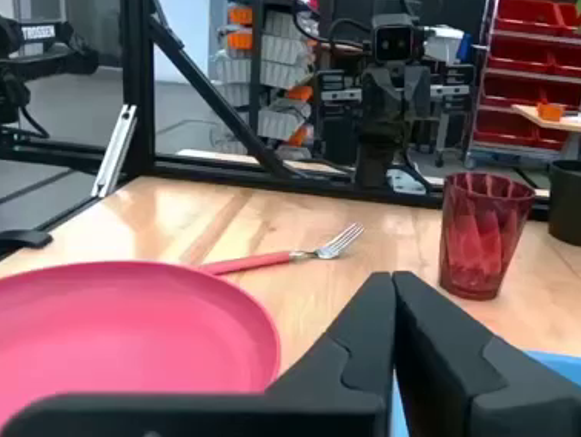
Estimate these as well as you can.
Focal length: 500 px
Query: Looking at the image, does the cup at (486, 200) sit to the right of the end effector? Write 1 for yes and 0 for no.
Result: 1
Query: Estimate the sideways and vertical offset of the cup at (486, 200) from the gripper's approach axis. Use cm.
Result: 12.2 cm right, then 9.7 cm down
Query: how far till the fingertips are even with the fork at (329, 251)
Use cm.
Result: 40.8 cm
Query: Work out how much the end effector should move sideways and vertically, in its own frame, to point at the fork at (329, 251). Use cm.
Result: 2.3 cm left, then 18.5 cm down
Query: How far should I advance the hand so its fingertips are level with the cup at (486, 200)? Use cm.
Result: 33.1 cm
